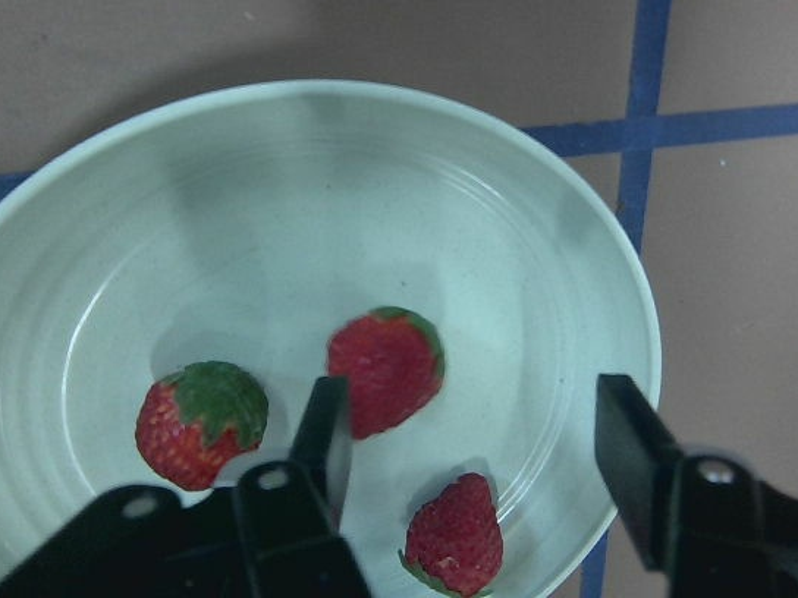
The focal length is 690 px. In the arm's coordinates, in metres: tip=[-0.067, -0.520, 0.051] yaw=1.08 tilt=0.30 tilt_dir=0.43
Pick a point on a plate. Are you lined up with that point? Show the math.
Plate: at (313, 219)
Going straight down, the gripper lands at: (435, 330)
Offset right in the image ≈ -0.031 m
Offset up in the image ≈ 0.035 m
Image right, in the arm's axes = (cos(yaw), sin(yaw)) = (cos(1.08), sin(1.08)) = (0.471, 0.882)
Image up, in the arm's axes = (-sin(yaw), cos(yaw)) = (-0.882, 0.471)
Move = offset right · image right + offset up · image up = -0.031 · (0.471, 0.882) + 0.035 · (-0.882, 0.471) = (-0.045, -0.011) m
Goal = tip + move = (-0.067, -0.520) + (-0.045, -0.011) = (-0.112, -0.531) m
Distance to move = √((-0.045)² + (-0.011)²) = 0.046 m
Lined up (within 0.02 m)? 0.046 ≥ 0.02, so no
